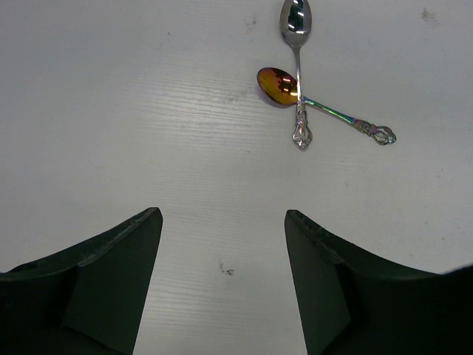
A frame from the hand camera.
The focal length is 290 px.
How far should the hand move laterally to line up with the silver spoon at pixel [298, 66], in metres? That's 0.074 m to the right.
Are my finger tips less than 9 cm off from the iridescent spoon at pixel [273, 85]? No.
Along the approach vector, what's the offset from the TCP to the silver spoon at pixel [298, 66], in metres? Around 0.212 m to go.
